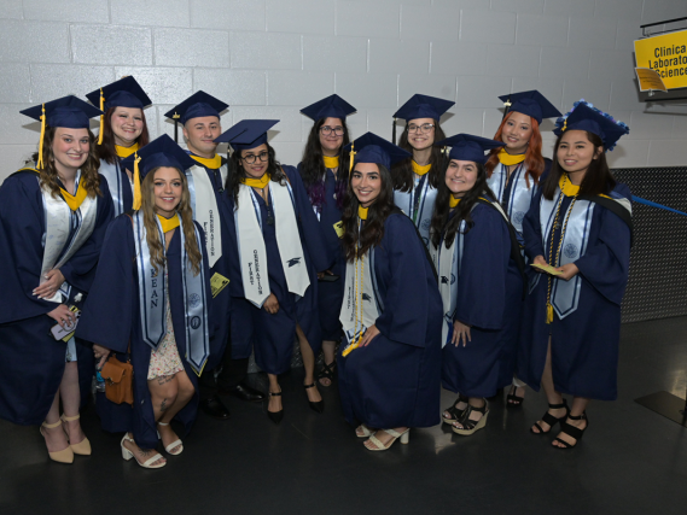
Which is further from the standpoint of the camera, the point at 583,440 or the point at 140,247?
the point at 583,440

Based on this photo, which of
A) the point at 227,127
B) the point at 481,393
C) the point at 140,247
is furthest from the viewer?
the point at 227,127

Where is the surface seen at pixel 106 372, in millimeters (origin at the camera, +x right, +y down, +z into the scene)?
(-1202, 583, 2843)

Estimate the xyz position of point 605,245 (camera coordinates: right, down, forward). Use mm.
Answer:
(1404, -65, 3020)

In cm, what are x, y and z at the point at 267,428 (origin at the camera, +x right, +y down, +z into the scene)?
(-47, 107, 349)

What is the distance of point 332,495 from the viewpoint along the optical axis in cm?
281

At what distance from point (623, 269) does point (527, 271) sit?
579mm

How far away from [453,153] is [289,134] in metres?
1.58

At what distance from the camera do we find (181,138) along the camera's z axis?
13.5ft

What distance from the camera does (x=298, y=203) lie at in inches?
142

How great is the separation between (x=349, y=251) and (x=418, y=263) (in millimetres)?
448

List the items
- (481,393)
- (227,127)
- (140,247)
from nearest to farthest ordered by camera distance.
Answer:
(140,247), (481,393), (227,127)

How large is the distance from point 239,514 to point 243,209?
5.55ft

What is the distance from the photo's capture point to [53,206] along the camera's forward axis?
2.85 meters

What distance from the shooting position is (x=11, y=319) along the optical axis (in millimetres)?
2812

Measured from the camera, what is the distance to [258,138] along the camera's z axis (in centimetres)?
327

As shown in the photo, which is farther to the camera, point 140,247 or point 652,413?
point 652,413

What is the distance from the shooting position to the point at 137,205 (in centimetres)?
280

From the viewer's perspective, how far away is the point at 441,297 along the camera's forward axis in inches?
124

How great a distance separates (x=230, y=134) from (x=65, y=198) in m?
0.97

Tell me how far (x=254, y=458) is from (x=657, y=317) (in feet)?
14.3

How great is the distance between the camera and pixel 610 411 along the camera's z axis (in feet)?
12.2
